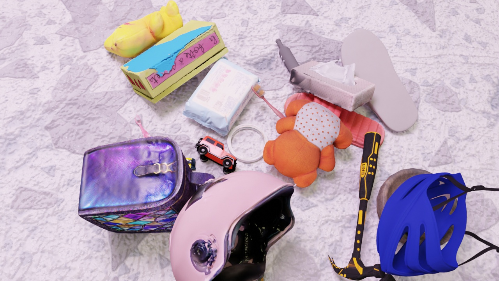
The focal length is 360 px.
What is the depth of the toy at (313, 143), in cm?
77.0
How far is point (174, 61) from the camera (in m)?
0.79
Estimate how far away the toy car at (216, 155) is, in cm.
77.5
